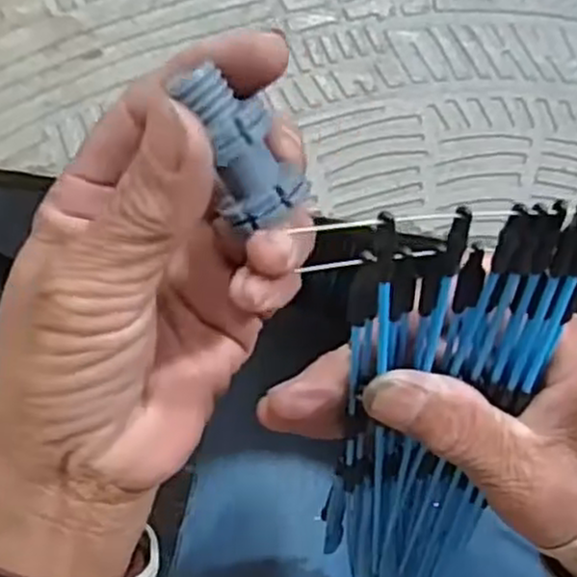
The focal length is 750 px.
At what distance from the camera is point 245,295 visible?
7.68 inches

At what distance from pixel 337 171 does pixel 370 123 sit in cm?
2.4

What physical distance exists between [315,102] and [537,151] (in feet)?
0.300

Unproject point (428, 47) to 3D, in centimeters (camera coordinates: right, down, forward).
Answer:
(5.8, -9.6, 31.5)

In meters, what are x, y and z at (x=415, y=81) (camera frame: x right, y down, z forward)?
(0.053, -0.082, 0.312)

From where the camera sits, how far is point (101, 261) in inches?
7.54

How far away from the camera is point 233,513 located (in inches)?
18.18

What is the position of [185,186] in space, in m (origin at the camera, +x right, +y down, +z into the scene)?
(-0.022, -0.022, 0.183)

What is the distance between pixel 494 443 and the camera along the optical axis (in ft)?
0.655

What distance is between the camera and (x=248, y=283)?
197mm

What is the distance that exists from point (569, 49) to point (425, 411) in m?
0.192

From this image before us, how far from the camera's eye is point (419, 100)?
311 millimetres

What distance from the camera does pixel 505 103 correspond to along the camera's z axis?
1.014 feet

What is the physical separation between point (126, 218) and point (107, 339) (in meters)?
0.031

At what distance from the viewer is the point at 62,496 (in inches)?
8.55

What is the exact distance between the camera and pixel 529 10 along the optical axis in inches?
12.45
